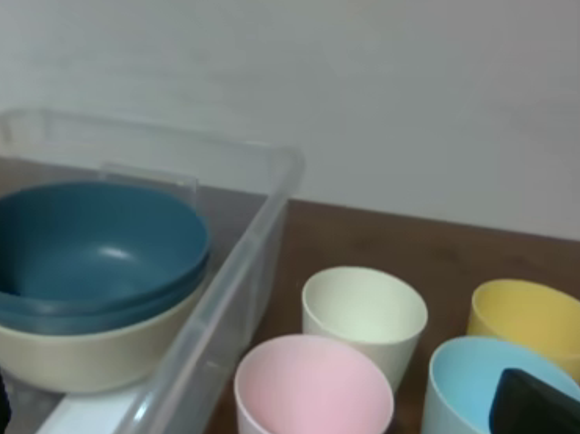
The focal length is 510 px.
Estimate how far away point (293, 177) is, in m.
0.369
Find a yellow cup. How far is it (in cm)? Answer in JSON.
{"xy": [522, 314], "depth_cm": 34.6}
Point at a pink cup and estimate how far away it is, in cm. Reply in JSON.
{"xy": [314, 392], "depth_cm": 28.9}
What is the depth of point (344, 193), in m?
0.630
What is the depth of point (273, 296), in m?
0.463
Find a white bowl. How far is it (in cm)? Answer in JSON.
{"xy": [87, 362], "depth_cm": 29.9}
